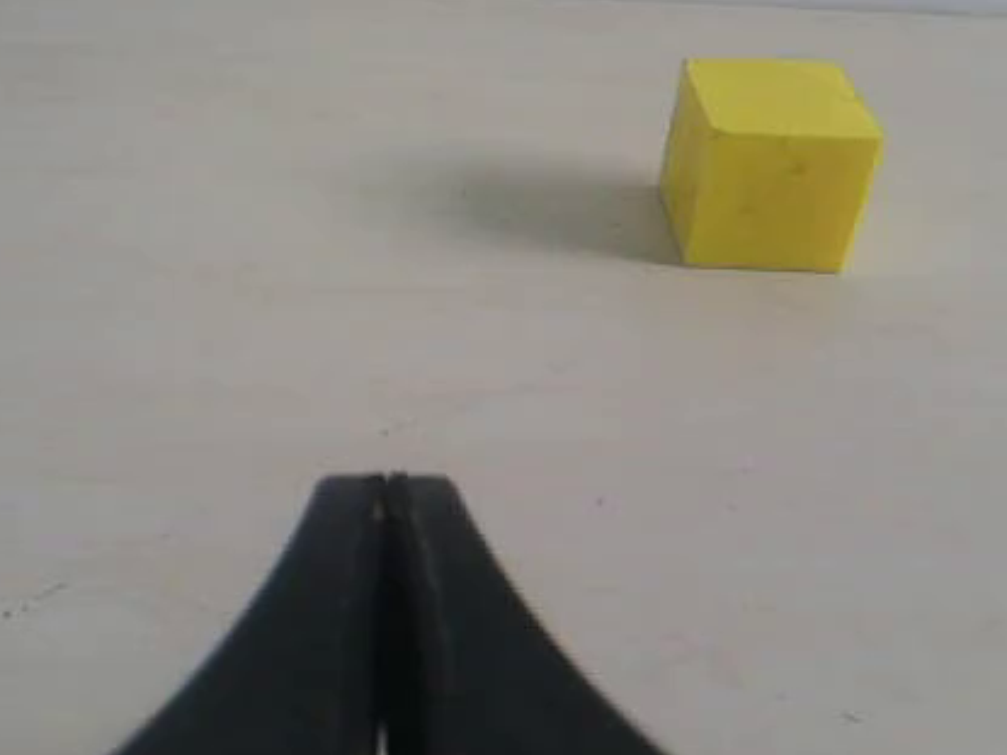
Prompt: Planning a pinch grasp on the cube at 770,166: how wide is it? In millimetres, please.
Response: 82 mm.

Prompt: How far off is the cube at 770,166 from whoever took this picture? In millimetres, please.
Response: 427 mm.

